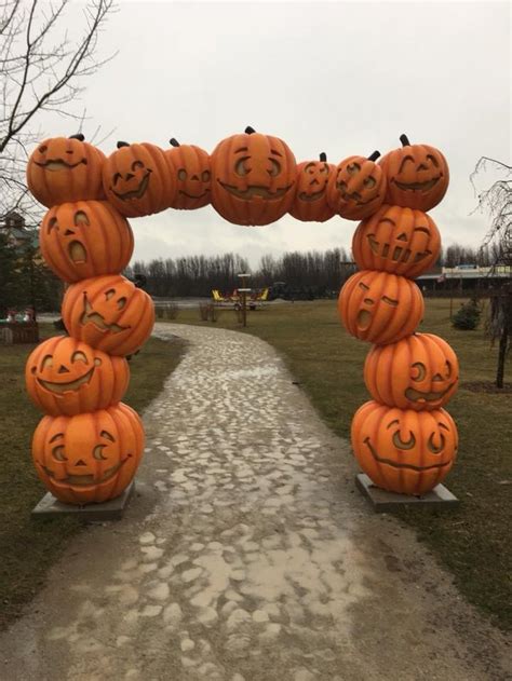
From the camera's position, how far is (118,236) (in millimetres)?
4398

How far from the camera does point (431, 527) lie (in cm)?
445

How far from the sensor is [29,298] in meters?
26.4

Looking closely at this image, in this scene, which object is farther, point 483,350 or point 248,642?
point 483,350

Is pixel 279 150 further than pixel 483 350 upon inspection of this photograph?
No

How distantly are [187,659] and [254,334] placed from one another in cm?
2106

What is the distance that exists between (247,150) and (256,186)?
0.29 metres

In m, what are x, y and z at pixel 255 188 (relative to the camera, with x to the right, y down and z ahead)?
(0.00, -1.28, 4.29)

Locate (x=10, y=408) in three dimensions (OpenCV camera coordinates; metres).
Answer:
(-4.46, 1.24, 9.30)

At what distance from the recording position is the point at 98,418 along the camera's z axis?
449cm

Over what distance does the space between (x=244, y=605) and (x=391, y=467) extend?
193cm

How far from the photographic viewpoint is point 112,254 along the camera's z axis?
14.4ft

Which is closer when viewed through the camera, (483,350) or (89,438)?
(89,438)

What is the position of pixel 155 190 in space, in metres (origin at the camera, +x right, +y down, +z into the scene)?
(-0.84, -1.25, 4.28)

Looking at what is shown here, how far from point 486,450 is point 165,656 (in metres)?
5.14

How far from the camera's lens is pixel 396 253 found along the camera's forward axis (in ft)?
14.7

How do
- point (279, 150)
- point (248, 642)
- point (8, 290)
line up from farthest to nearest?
1. point (8, 290)
2. point (279, 150)
3. point (248, 642)

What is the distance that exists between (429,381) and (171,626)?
2836mm

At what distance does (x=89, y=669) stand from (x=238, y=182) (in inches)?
140

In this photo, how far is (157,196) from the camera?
14.2 feet

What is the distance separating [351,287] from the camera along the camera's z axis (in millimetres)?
4652

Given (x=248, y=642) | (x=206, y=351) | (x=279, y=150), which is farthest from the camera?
(x=206, y=351)

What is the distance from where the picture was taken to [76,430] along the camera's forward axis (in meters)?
4.39
